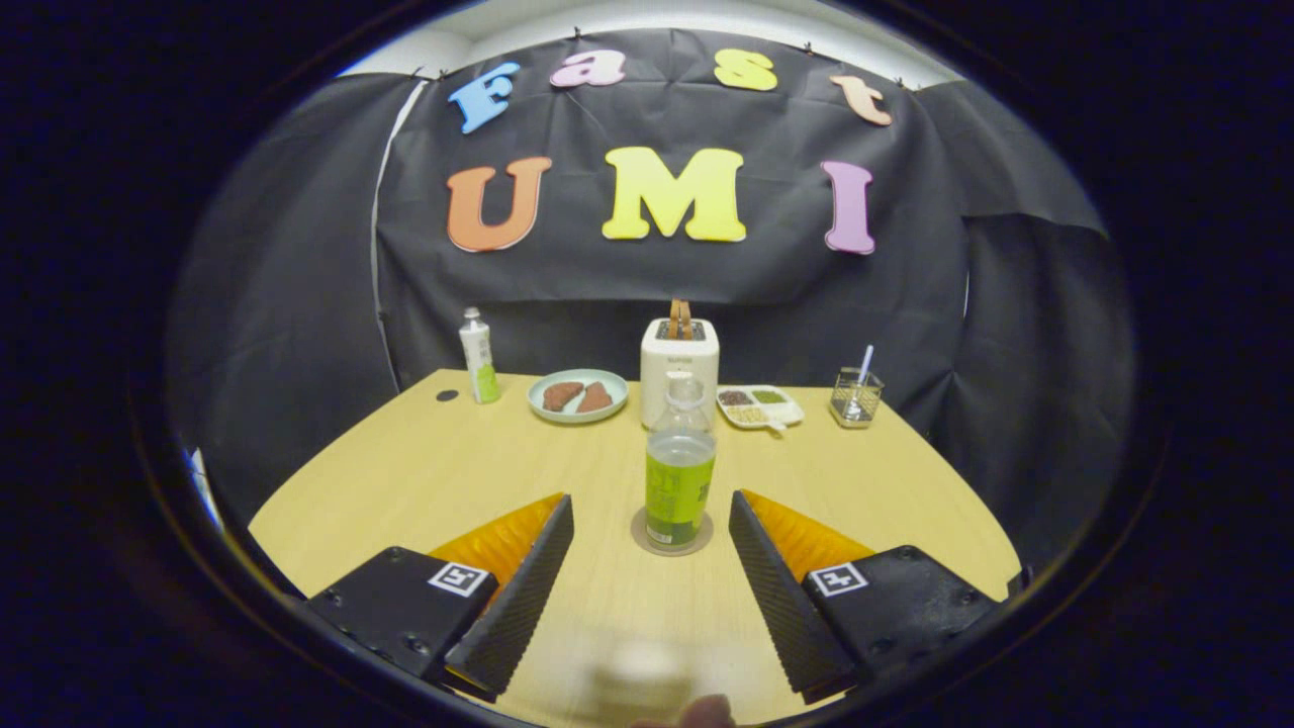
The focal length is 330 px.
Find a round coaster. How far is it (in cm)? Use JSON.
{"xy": [644, 542], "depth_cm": 30.9}
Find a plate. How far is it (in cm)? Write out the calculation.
Pixel: (577, 375)
Edge pixels: (528, 396), (626, 396)
Span in pixels = 626 - 528 = 98 px
Real span ≈ 19.1 cm
Distance from the camera = focal length * real span / span in pixels = 330 * 19.1 / 98 = 64.3 cm
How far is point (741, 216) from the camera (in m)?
0.667
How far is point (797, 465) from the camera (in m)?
0.434
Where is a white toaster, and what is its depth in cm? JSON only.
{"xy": [671, 355], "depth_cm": 45.1}
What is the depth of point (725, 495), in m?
0.383
